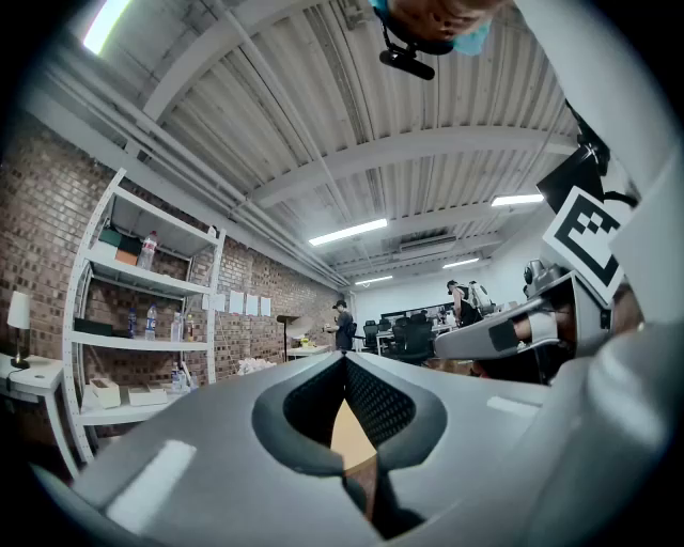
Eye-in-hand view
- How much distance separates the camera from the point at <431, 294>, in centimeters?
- 451.4 centimeters or so.
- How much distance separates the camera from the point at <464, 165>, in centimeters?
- 170.0 centimeters or so.
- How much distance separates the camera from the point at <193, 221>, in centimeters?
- 143.9 centimeters or so.
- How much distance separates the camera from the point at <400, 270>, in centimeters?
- 474.3 centimeters or so.
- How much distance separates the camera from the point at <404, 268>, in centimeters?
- 473.4 centimeters or so.
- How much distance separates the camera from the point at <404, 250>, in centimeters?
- 364.4 centimeters or so.
